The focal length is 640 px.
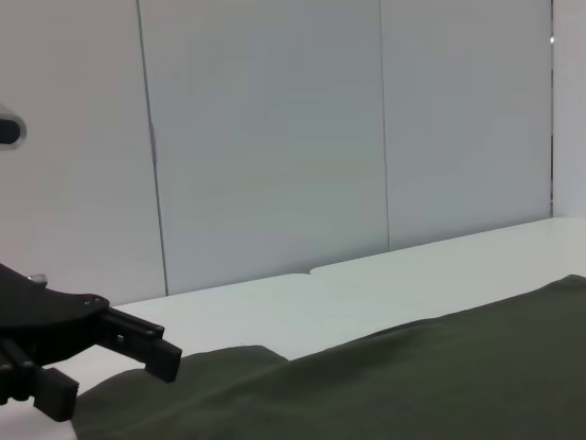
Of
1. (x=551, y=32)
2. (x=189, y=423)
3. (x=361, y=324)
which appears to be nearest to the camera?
(x=189, y=423)

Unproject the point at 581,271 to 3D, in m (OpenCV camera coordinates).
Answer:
(0.375, 0.068, 0.841)

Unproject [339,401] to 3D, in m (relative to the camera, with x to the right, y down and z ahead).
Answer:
(0.036, 0.140, 0.499)

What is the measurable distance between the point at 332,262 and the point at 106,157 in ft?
1.254

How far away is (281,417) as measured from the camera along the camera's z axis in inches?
18.71

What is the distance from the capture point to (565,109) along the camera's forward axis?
1.187m

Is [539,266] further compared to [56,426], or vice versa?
[539,266]

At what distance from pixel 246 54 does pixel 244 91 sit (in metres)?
0.051

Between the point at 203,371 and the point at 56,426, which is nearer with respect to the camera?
the point at 56,426

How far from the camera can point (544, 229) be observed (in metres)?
1.138

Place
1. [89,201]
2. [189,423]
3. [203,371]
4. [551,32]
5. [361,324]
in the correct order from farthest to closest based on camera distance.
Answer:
[551,32]
[89,201]
[361,324]
[203,371]
[189,423]

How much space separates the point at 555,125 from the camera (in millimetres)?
1207

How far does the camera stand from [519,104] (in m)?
1.172

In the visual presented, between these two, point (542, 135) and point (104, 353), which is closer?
point (104, 353)

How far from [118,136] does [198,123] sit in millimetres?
110

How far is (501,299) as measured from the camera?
74.7cm

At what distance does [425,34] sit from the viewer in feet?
3.441

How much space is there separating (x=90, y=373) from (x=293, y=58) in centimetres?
53.4

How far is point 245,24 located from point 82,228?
352 mm

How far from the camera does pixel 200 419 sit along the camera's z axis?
477 mm

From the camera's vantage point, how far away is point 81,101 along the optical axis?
78.7 centimetres

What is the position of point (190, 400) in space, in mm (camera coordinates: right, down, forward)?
(-81, 142, 511)

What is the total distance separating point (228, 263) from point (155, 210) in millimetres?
132
